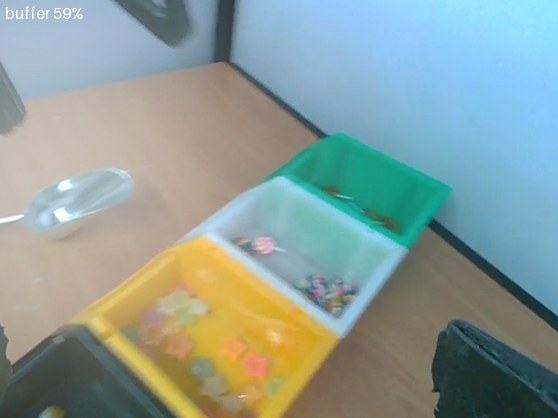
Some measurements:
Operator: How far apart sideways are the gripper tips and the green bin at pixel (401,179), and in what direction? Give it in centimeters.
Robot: right: 19.4
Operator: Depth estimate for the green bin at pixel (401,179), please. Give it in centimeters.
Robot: 49.3
